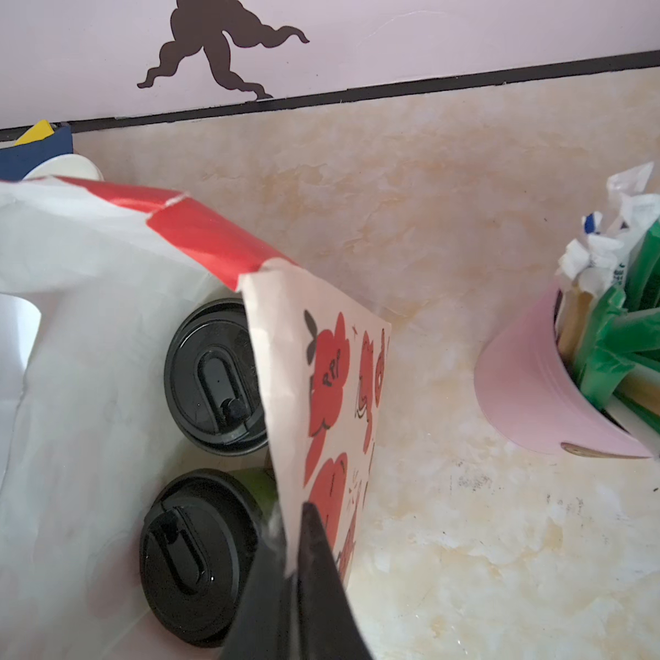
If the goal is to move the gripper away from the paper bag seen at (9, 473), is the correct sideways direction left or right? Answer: right
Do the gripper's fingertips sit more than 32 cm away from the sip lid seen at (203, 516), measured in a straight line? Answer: No.
